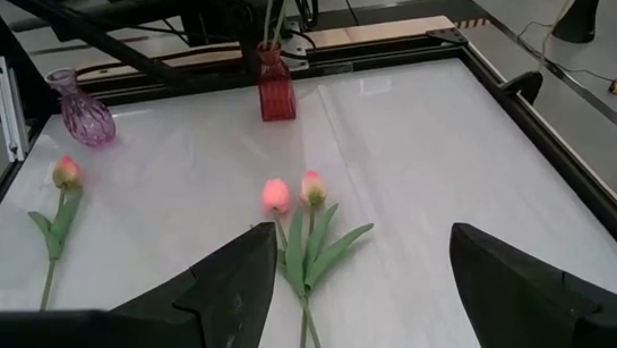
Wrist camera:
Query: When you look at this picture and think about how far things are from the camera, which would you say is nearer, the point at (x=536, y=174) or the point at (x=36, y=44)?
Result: the point at (x=536, y=174)
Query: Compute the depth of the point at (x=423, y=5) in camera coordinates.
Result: 3028mm
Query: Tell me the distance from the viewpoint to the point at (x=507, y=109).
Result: 546mm
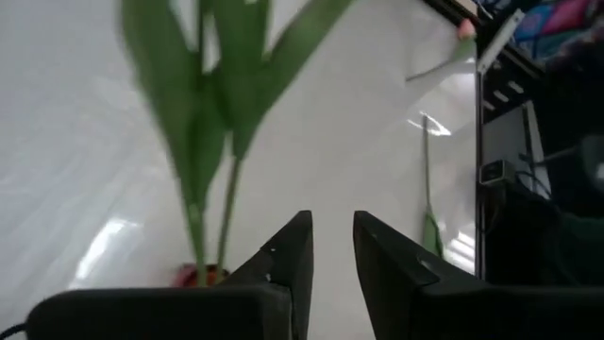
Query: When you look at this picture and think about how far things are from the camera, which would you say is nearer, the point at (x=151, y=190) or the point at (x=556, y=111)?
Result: the point at (x=151, y=190)
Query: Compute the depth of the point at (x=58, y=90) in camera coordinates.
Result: 299mm
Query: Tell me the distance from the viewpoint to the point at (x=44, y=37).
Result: 312mm
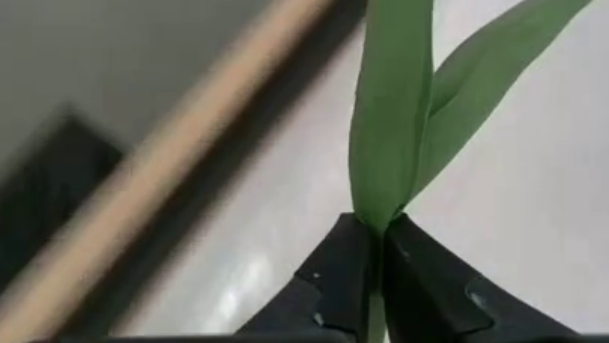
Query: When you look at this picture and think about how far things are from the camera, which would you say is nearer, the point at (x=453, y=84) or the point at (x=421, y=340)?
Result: the point at (x=421, y=340)
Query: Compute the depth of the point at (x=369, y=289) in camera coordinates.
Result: 77mm
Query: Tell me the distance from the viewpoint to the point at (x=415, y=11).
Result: 95mm
